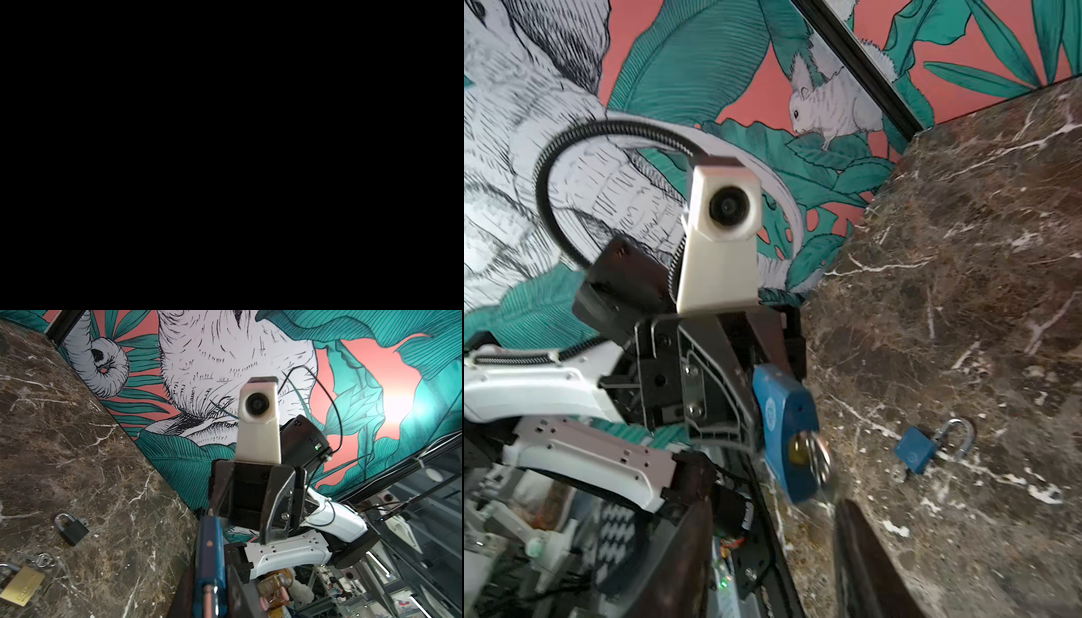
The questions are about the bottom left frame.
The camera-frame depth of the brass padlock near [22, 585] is 21.7 centimeters.
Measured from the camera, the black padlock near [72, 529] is 29.5 centimeters away.
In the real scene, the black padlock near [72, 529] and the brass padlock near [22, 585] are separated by 8.6 centimeters, point to point.
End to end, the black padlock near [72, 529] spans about 5.4 centimeters.
